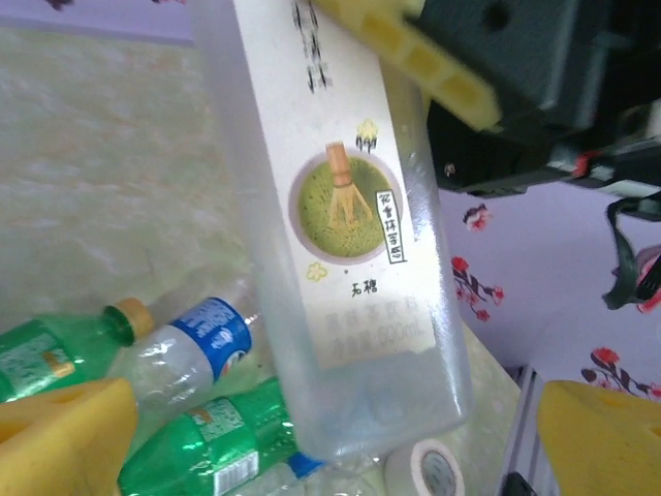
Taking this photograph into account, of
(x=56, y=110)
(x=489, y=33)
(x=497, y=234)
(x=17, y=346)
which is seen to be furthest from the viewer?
(x=497, y=234)

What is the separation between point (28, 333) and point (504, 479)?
48.4cm

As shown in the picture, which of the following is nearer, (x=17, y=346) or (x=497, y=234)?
(x=17, y=346)

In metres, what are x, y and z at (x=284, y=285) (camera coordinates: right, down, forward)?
(-0.012, 0.010, 0.106)

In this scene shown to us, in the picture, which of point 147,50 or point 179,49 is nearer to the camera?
point 147,50

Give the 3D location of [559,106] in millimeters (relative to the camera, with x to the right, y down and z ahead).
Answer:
(50, -31, 88)

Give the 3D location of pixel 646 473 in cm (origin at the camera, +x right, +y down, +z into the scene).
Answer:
(4.9, 3.5, 6.3)

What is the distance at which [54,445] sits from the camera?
0.217ft

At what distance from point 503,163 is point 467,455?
0.421 m

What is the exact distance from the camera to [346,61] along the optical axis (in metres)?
0.101

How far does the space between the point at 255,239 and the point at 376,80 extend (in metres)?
0.051

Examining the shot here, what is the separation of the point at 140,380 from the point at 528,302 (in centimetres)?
56.0

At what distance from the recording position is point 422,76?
0.099 meters

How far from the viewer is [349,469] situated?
0.354 m

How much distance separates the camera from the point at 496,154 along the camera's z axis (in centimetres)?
13.6

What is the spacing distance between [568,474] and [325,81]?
103mm

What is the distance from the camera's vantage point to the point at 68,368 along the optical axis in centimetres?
22.2

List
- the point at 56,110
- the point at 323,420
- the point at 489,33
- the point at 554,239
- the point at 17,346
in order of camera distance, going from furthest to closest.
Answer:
the point at 554,239 → the point at 56,110 → the point at 17,346 → the point at 323,420 → the point at 489,33

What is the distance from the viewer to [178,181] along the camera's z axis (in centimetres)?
43.2

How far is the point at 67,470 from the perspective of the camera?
0.070 meters

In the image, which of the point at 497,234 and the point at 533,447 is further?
the point at 497,234

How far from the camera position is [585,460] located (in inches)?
3.02
